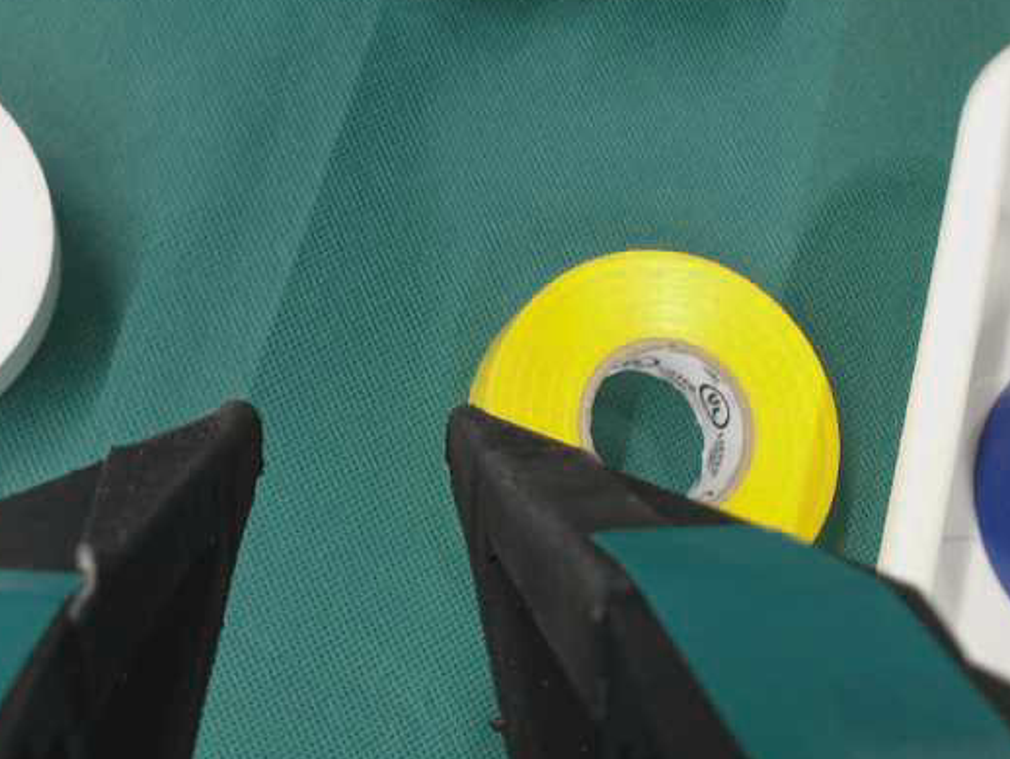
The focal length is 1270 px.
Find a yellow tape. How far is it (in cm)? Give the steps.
Pixel: (669, 317)
Edges: (528, 307), (837, 436)
Size in pixels = √((837 − 528)² + (436 − 307)²) = 335 px
Actual size ≈ 6.9 cm
Distance = focal length × actual size / size in pixels = 1270 × 6.9 / 335 = 26.2 cm
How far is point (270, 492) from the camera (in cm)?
25.3
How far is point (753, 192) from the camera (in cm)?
28.6
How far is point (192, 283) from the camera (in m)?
0.259
